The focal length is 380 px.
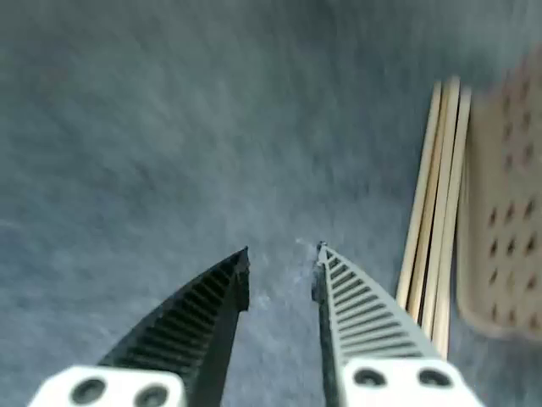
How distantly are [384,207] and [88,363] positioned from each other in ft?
0.632

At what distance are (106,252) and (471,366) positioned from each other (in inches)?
8.52

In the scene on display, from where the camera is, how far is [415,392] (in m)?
0.071

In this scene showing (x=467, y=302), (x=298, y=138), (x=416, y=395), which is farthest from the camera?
(x=298, y=138)

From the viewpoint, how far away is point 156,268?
22.9cm

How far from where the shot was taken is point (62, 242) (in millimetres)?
237

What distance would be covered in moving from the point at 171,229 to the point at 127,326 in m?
0.061

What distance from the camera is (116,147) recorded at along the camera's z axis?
25.0 cm

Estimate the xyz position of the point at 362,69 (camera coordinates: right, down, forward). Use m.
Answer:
(0.060, -0.087, 0.250)

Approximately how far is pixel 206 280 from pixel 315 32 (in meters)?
0.206

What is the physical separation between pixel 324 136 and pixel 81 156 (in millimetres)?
158

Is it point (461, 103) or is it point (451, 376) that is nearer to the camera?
point (451, 376)

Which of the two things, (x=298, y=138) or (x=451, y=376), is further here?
(x=298, y=138)

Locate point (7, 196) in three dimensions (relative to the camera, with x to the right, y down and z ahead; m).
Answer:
(-0.171, -0.004, 0.248)

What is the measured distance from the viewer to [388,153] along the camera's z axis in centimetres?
23.4

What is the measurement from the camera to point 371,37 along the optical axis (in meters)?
0.256

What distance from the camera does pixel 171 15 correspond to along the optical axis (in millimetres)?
273

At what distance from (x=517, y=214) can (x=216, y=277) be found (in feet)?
0.448

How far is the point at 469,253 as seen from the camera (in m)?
0.209

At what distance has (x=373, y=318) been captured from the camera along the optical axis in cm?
9.5

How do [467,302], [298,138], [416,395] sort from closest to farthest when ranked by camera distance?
[416,395], [467,302], [298,138]

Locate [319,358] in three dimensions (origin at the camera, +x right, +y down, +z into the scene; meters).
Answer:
(0.026, 0.085, 0.211)

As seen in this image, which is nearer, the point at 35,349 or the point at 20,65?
the point at 35,349
